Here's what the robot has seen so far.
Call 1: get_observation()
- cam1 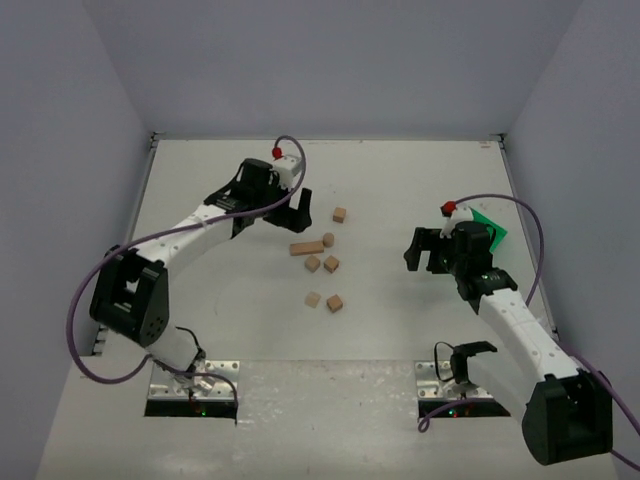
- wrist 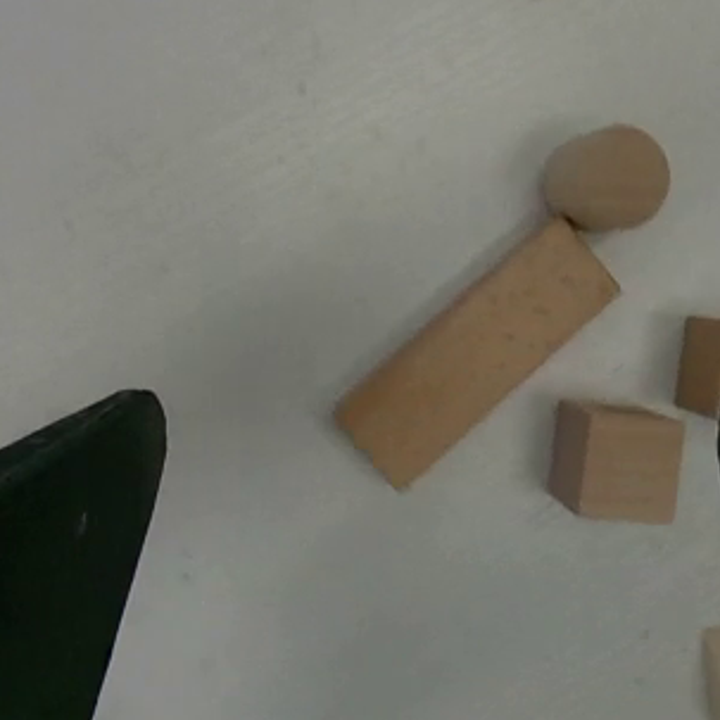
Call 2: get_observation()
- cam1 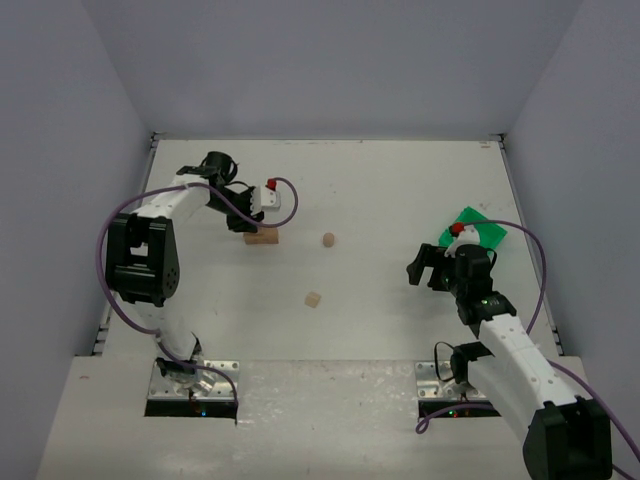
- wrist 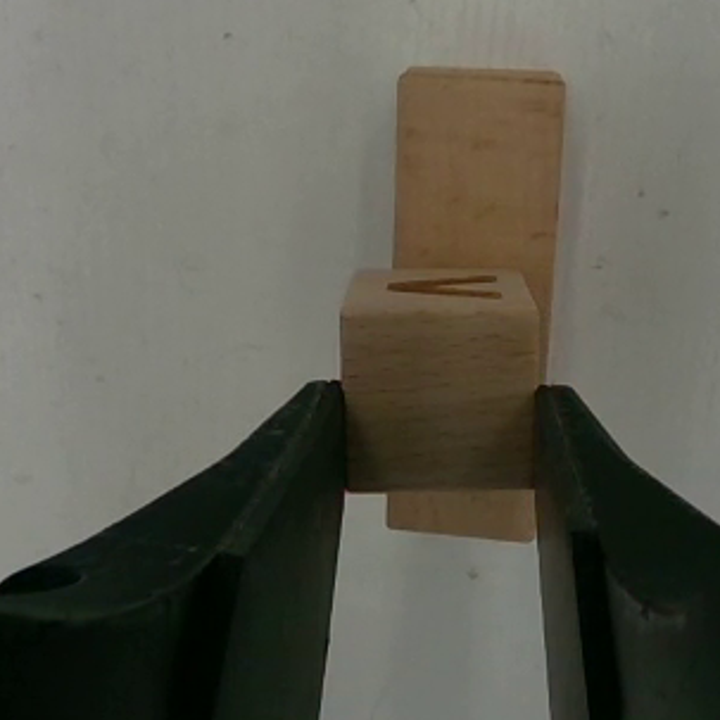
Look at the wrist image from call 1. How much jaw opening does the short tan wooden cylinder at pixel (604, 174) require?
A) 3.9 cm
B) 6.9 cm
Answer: A)
